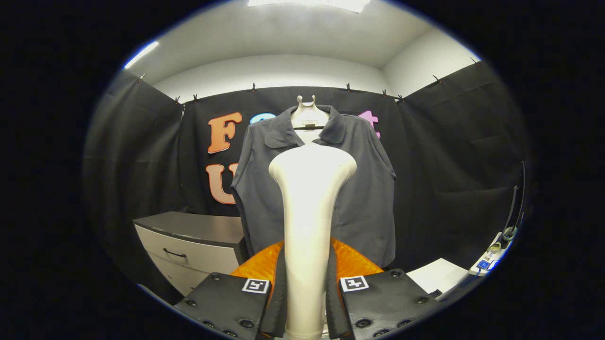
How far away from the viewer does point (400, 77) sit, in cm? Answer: 137.6
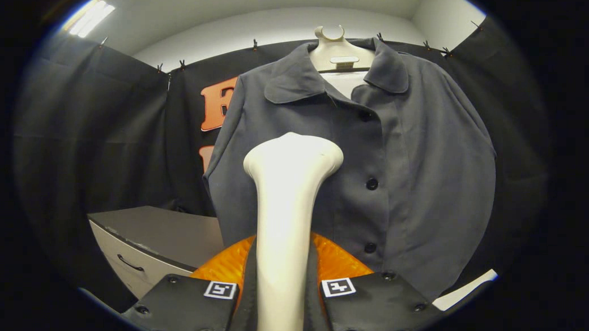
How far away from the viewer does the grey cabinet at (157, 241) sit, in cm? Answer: 29.6
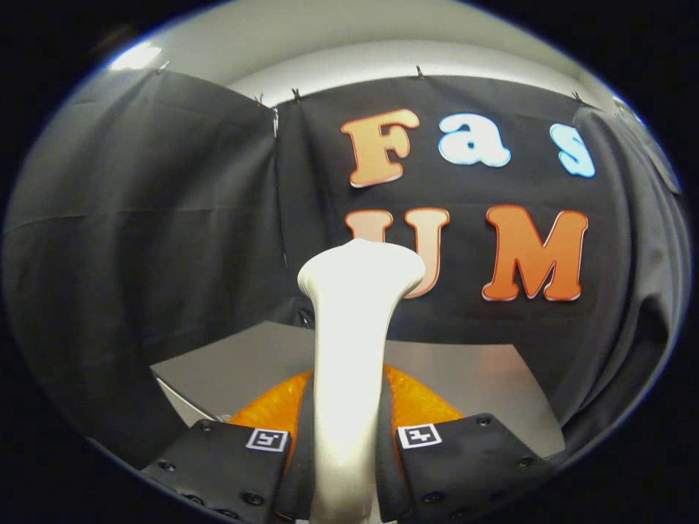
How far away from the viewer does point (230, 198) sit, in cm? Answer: 74.9
